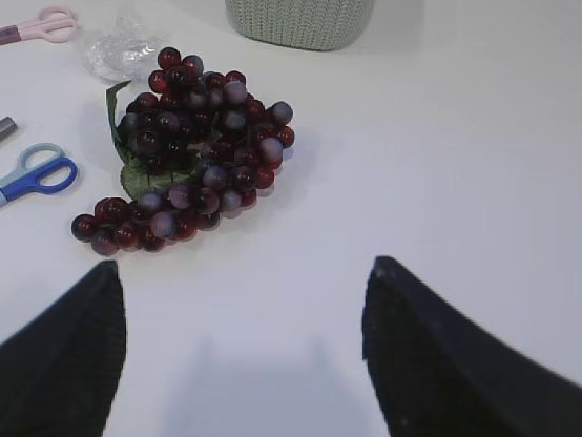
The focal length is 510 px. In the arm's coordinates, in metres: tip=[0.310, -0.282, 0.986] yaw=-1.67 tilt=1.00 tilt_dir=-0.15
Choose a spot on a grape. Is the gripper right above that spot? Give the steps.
Grape: at (192, 164)
Where the gripper would land: (207, 409)
Offset right in the picture ≈ -0.015 m
Offset up in the picture ≈ 0.171 m
Picture right, in the arm's axes = (cos(yaw), sin(yaw)) = (cos(-1.67), sin(-1.67)) = (-0.099, -0.995)
Picture up, in the arm's axes = (-sin(yaw), cos(yaw)) = (0.995, -0.099)
Move = offset right × picture right + offset up × picture up = -0.015 × (-0.099, -0.995) + 0.171 × (0.995, -0.099) = (0.172, -0.002) m
New position = tip + move = (0.310, -0.282) + (0.172, -0.002) = (0.482, -0.284) m
Distance to move = √(0.172² + (-0.002)²) = 0.172 m
Lined up (within 0.02 m)? 0.172 ≥ 0.02, so no
